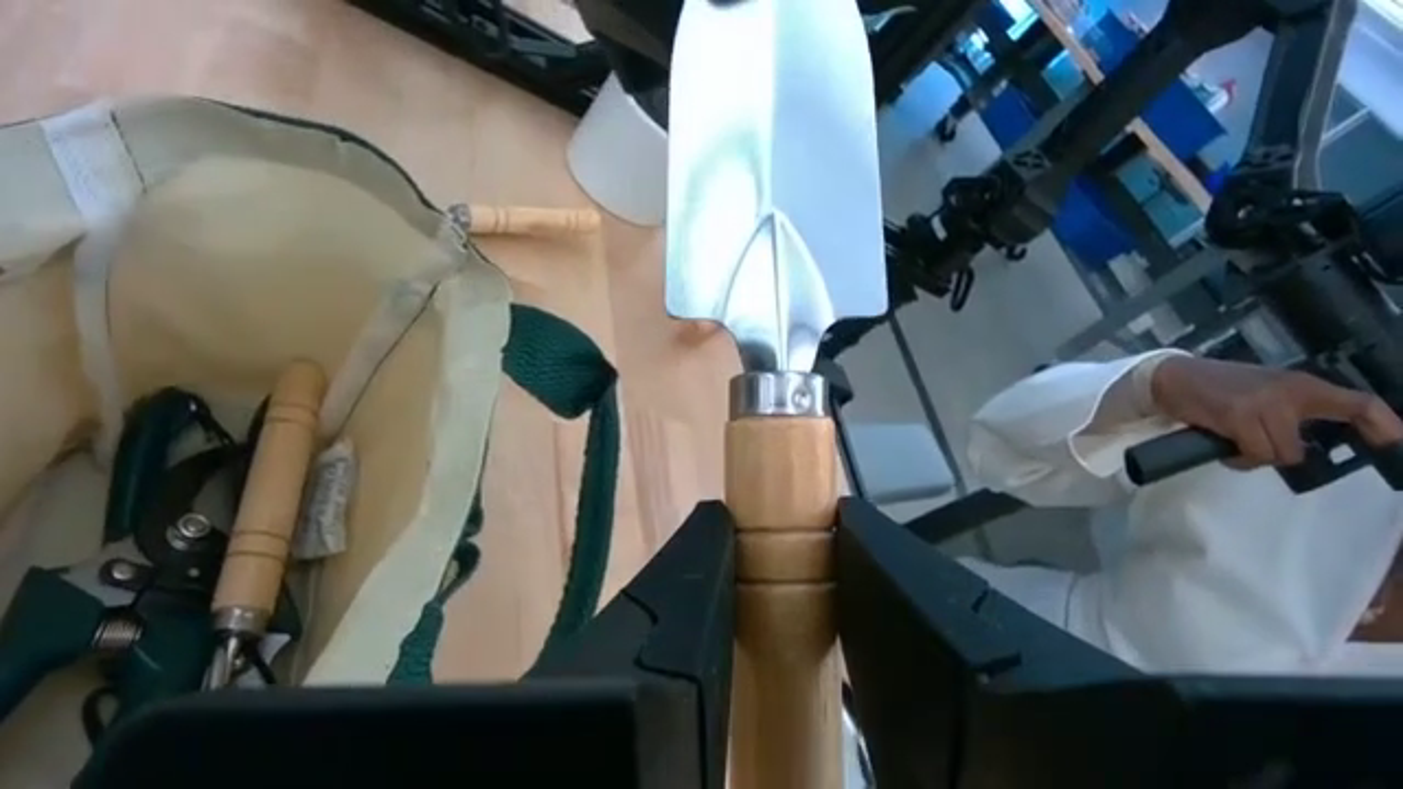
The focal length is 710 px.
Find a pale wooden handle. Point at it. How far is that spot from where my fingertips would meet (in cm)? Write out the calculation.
Where the fingertips would meet: at (773, 526), depth ≈ 11.0 cm
Pale wooden handle: at (266, 522), depth ≈ 21.9 cm
Forward = object depth - fingertip depth = 21.9 - 11.0 = 10.9 cm
Right of the fingertips ≈ -14.7 cm
Down from the fingertips ≈ 1.8 cm
Total distance = √(forward² + right² + down²) = √(10.9² + (-14.7)² + 1.8²) = 18.4 cm
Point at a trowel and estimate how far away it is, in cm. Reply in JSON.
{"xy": [777, 266], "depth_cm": 10.1}
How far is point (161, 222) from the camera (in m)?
0.16
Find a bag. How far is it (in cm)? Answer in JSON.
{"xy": [226, 244], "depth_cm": 17.6}
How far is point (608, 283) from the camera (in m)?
0.47
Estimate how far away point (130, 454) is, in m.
0.22
